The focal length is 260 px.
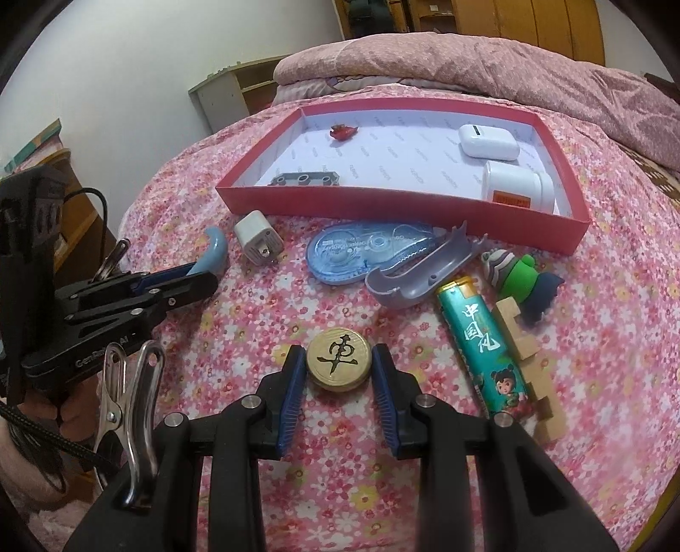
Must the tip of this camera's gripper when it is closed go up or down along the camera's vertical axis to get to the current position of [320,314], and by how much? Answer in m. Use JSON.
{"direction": "up", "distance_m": 0.020}

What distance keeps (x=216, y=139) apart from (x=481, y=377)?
1.815 feet

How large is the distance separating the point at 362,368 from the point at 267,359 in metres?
0.056

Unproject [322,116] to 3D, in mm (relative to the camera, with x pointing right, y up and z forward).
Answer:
(-23, 208, 272)

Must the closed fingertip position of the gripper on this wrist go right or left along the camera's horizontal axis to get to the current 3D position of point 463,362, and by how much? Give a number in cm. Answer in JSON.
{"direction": "right", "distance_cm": 5.8}

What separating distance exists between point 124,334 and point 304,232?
0.447ft

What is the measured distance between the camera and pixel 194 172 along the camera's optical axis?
0.900 ft

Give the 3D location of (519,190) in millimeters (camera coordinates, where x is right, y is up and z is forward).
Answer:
(98, 52, 112)

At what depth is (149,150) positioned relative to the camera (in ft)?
3.310

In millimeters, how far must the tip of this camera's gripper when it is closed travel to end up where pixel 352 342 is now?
14

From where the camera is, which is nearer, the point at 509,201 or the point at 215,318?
the point at 509,201

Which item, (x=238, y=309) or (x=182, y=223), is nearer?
(x=238, y=309)

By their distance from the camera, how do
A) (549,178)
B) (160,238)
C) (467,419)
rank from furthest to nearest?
(160,238) → (549,178) → (467,419)

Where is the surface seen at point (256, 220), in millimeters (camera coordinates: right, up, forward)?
(-58, 45, 171)

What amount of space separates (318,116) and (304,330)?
0.268 metres

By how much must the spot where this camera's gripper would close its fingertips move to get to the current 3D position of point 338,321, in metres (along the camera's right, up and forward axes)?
(-0.002, 0.017, 0.012)

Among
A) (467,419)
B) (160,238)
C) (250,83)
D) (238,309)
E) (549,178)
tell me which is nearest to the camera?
(467,419)

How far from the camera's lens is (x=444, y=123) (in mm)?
227

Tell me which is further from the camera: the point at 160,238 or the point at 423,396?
the point at 160,238

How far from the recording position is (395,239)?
0.147 meters

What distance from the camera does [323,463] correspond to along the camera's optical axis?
0.329ft

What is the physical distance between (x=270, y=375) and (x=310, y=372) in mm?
25

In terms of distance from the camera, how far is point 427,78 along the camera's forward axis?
52.5 centimetres

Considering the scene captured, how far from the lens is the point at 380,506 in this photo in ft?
0.276

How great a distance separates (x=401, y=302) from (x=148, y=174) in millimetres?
1558

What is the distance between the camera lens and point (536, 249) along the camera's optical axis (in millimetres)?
130

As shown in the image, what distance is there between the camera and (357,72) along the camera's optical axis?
60.0 centimetres
